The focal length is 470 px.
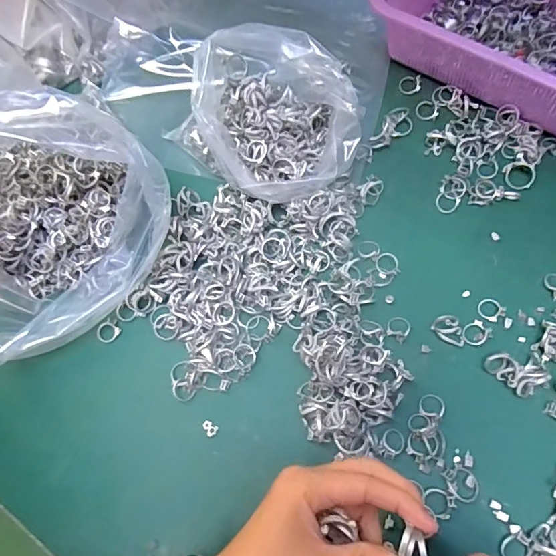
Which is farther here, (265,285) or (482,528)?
(265,285)

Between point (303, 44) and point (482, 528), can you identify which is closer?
point (482, 528)

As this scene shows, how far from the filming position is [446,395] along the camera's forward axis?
381 millimetres

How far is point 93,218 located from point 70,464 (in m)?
0.204

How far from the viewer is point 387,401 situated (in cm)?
36.7

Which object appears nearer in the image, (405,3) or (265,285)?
(265,285)

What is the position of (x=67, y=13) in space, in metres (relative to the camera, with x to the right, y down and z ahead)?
(-0.229, -0.288, 0.510)

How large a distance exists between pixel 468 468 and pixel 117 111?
1.648 feet

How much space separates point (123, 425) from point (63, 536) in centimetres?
8.7

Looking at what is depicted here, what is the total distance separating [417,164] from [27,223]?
14.57 inches

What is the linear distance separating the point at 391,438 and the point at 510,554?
10.8 centimetres

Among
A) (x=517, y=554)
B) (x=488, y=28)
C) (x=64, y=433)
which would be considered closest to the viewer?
(x=517, y=554)

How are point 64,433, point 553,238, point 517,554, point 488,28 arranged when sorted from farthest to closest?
point 488,28
point 553,238
point 64,433
point 517,554

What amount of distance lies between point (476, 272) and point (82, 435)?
369 millimetres

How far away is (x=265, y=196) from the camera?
1.381ft

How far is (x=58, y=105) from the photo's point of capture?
0.332m

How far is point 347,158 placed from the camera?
1.318 feet

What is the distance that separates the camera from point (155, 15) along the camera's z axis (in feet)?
1.824

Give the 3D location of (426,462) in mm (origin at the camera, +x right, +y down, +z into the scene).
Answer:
(113, 140, 356)

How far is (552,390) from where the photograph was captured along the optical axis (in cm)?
37.3

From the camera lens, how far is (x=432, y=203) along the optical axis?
45.9 centimetres

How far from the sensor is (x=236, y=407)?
0.388 meters

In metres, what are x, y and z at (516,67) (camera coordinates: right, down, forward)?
(0.244, -0.216, 0.479)
